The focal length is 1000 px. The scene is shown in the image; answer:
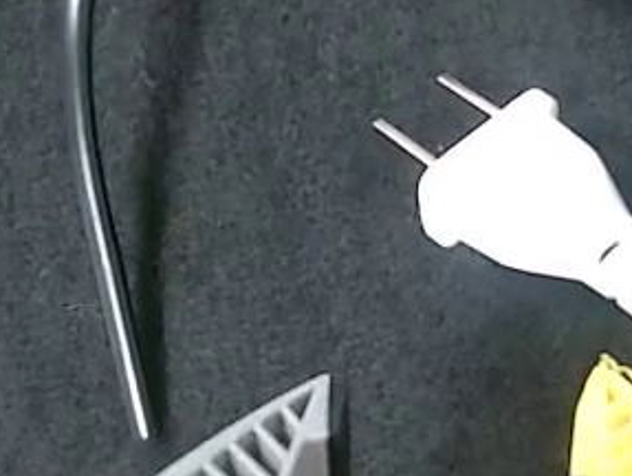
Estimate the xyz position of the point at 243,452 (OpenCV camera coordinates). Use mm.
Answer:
(-8, 23, 109)

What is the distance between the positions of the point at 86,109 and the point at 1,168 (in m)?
0.023

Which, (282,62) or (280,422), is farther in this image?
(282,62)

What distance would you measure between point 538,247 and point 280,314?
0.155ft

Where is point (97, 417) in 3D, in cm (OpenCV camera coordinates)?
(-3.6, 3.0, 17.1)

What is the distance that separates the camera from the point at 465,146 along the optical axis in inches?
5.42

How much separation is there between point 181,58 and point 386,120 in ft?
0.133

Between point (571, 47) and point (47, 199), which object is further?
point (47, 199)

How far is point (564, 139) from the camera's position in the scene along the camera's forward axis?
0.424 ft

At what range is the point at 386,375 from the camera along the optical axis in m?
0.150

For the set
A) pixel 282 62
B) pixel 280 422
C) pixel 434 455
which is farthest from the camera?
pixel 282 62

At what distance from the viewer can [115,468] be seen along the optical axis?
16.8cm

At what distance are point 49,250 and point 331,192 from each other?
0.179 ft

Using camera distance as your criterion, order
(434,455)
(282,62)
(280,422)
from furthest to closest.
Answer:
1. (282,62)
2. (434,455)
3. (280,422)

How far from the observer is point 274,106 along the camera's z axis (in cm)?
16.6

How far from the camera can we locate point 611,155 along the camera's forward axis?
141 millimetres

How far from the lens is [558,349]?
0.140 metres

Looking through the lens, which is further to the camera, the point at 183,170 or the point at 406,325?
the point at 183,170

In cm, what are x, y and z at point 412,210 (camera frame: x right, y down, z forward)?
(1.5, -0.4, 15.3)

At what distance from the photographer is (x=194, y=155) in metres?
0.171

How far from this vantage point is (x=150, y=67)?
0.177 meters

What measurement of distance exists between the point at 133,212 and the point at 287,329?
36 mm

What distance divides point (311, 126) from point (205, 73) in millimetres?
23
